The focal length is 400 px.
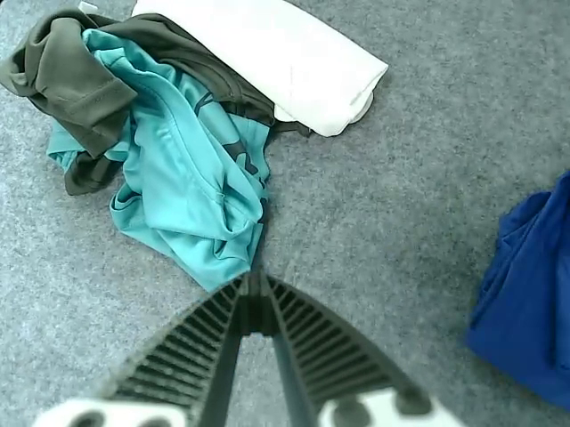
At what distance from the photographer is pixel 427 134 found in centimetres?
34.0

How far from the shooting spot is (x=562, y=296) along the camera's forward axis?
27.8 centimetres

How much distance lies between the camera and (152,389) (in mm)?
82

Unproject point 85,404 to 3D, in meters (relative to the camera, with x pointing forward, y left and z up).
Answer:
(0.074, 0.037, -0.035)

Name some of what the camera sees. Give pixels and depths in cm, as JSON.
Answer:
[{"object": "white shirt", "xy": [285, 53], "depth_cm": 31.0}, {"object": "dark olive shirt", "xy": [62, 71], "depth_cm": 24.6}, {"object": "teal shirt", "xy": [178, 169], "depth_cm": 30.5}]

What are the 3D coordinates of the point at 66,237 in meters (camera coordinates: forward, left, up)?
(0.340, 0.183, -0.020)

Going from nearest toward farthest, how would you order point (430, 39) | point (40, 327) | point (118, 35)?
point (118, 35), point (40, 327), point (430, 39)

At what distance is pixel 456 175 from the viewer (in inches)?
12.99

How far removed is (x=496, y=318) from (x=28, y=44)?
0.355m

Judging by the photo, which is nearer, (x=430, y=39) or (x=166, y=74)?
(x=166, y=74)

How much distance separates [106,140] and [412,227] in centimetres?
24.7

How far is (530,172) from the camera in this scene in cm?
32.7

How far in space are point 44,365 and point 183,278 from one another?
4.94 inches

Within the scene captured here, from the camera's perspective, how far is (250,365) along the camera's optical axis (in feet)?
1.002

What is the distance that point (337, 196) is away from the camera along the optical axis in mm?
332

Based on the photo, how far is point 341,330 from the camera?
99 millimetres

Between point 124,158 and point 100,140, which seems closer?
point 100,140

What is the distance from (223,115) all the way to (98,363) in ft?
0.711
